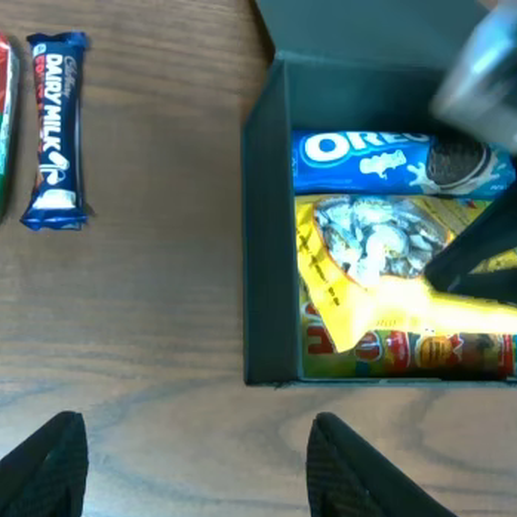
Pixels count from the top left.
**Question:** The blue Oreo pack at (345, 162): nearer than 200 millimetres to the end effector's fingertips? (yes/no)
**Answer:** no

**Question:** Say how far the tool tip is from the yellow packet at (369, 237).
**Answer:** 21.8 centimetres

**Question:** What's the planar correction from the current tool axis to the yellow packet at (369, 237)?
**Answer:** right 10.3 centimetres / down 3.5 centimetres

